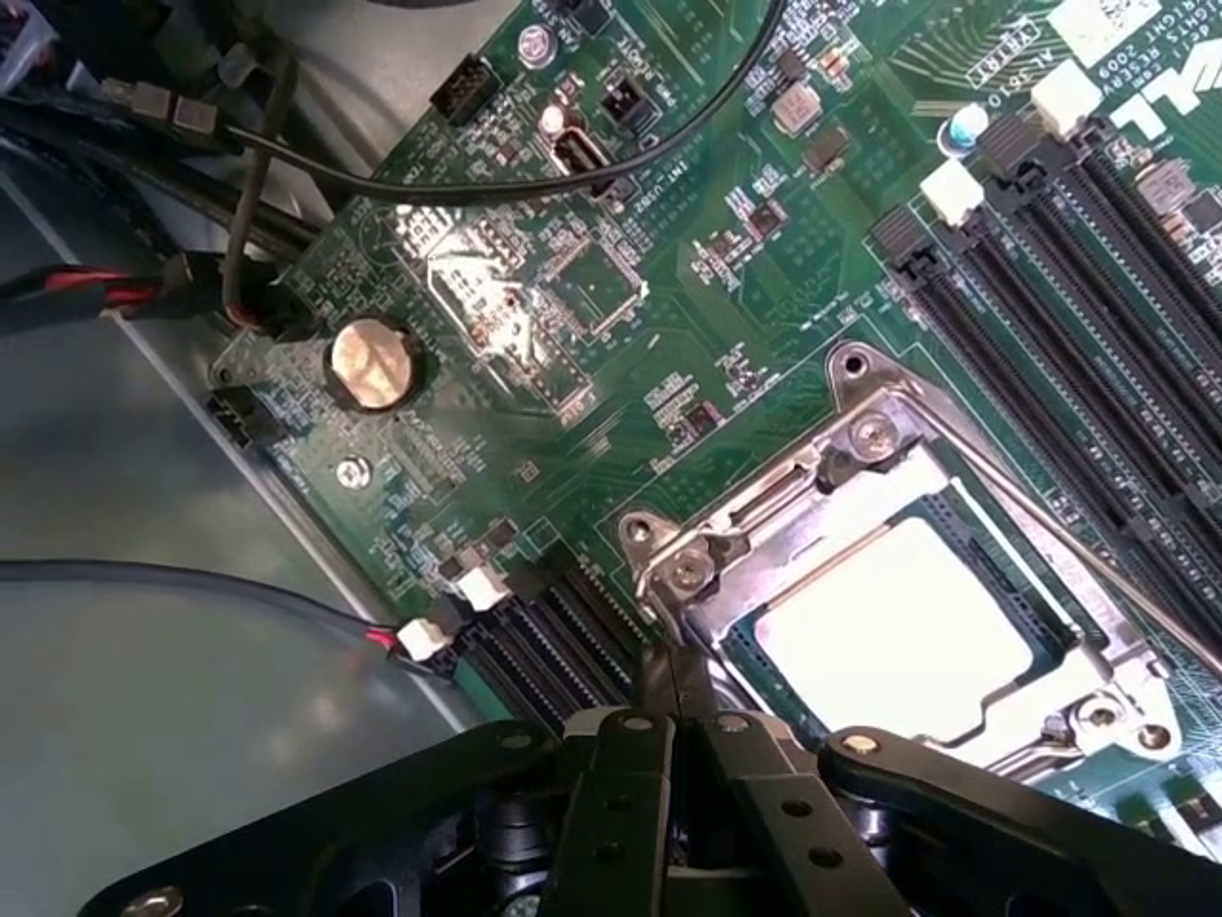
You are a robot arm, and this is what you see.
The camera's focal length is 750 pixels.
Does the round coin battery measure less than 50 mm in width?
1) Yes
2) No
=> 1)
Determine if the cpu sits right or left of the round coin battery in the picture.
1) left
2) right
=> 2)
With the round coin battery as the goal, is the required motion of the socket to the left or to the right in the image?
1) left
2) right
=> 1)
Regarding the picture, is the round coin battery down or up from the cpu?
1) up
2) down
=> 1)
